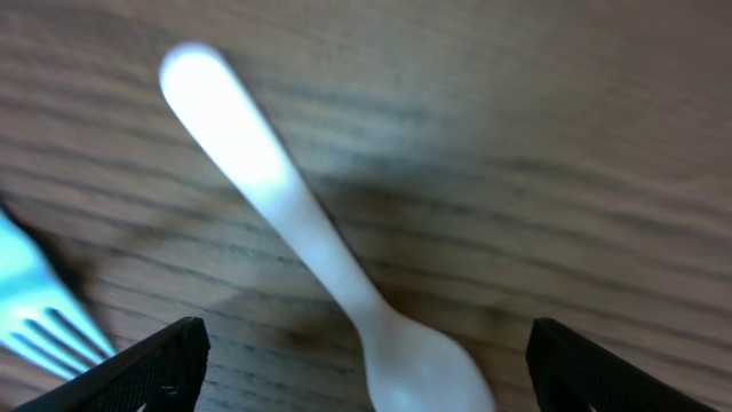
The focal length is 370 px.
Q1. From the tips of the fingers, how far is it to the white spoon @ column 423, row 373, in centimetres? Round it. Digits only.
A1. 3

